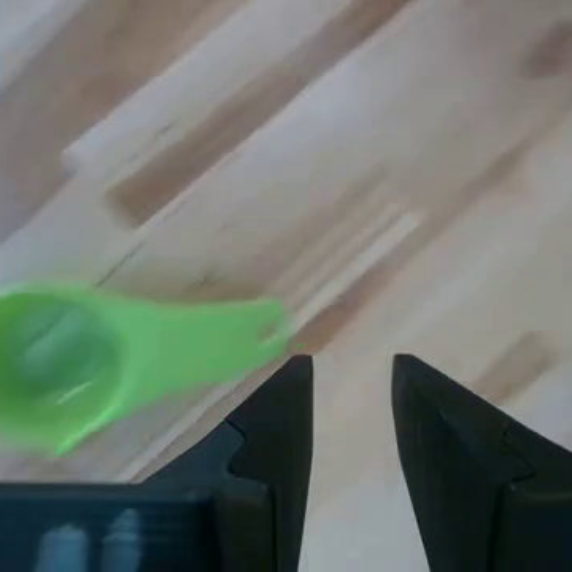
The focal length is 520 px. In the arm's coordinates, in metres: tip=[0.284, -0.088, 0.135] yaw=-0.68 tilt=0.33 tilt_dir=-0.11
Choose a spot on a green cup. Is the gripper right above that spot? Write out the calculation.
Green cup: pixel (65, 355)
Going straight down, the gripper lands at: (248, 280)
Gap right in the picture ≈ -0.084 m
Gap up in the picture ≈ -0.029 m
Picture right, in the arm's axes = (cos(yaw), sin(yaw)) = (cos(-0.68), sin(-0.68)) = (0.778, -0.629)
Picture up, in the arm's axes = (-sin(yaw), cos(yaw)) = (0.629, 0.778)
Move = gap right × picture right + gap up × picture up = -0.084 × (0.778, -0.629) + (-0.029) × (0.629, 0.778) = (-0.084, 0.030) m
Goal = tip + move = (0.284, -0.088) + (-0.084, 0.030) = (0.200, -0.058) m
Length of the move = √((-0.084)² + 0.030²) = 0.089 m
Lined up (within 0.02 m)? 0.089 ≥ 0.02, so no
